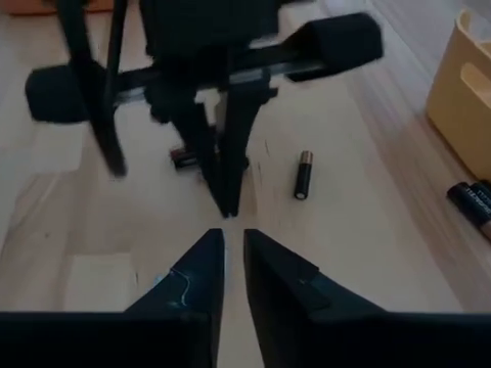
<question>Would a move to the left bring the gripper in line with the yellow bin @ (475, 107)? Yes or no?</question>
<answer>No</answer>
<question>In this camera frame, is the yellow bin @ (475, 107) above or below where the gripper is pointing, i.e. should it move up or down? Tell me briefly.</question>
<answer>I'd say up.</answer>
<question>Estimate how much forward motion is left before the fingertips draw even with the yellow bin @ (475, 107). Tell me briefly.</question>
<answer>Something like 147 mm.</answer>
